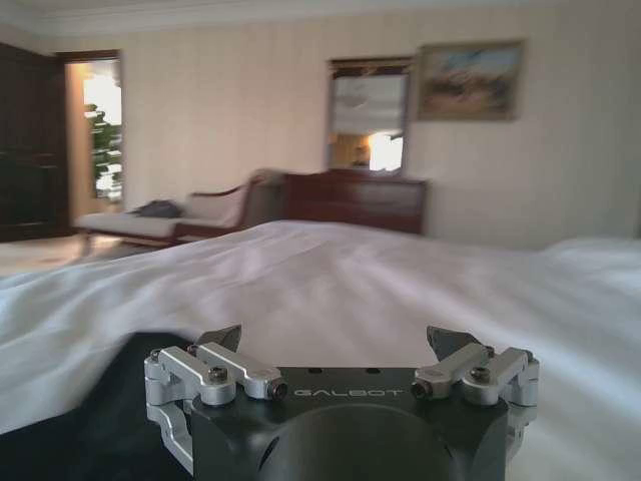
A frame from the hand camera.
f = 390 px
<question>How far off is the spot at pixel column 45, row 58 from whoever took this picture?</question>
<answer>Around 4.204 metres.</answer>
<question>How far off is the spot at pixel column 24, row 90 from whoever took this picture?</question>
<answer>Around 4.044 metres.</answer>
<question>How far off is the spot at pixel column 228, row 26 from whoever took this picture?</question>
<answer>Around 3.722 metres.</answer>
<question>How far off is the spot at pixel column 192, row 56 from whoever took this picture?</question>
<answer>Around 3.873 metres.</answer>
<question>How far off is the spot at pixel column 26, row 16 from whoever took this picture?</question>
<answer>Around 4.004 metres.</answer>
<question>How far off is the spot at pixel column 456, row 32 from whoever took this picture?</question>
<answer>Around 3.152 metres.</answer>
